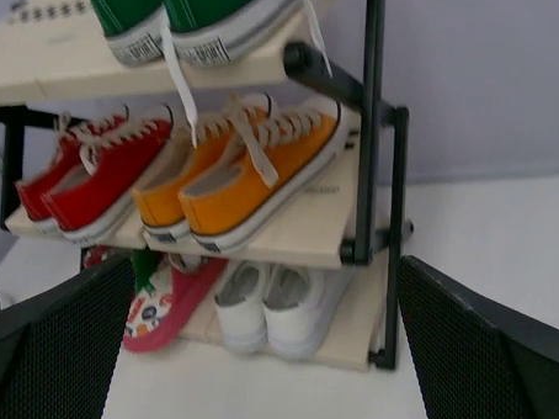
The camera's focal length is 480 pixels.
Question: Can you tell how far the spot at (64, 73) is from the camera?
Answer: 15.2 in

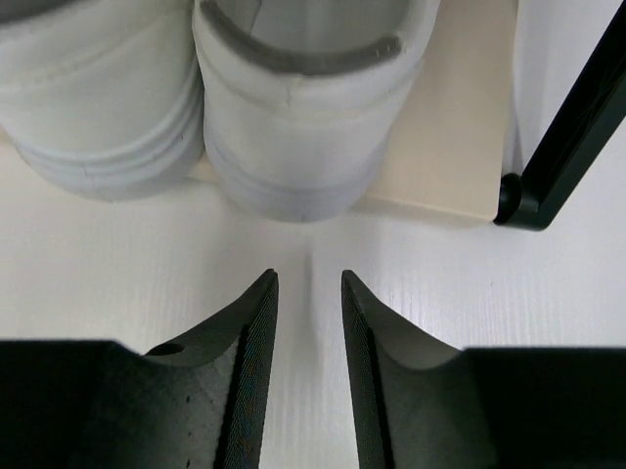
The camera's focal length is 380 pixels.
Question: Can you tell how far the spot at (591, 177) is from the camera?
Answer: 8.0 in

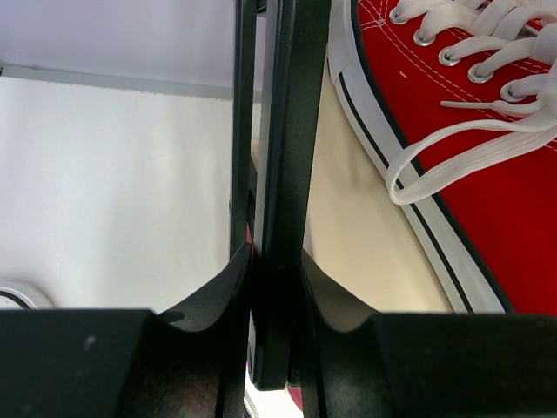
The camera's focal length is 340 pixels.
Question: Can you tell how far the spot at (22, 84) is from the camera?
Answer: 15.9 in

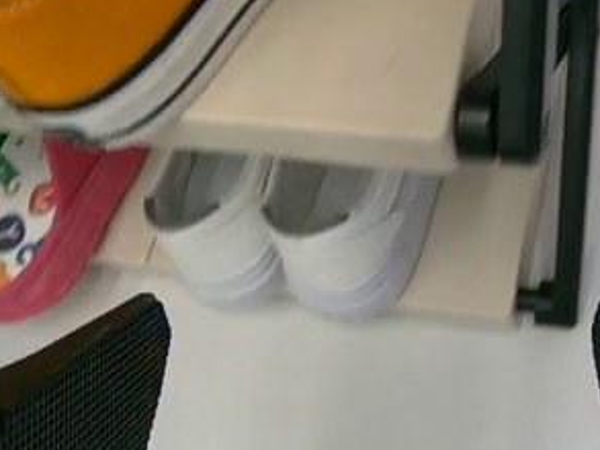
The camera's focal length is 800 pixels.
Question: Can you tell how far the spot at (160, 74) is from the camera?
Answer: 10.2 in

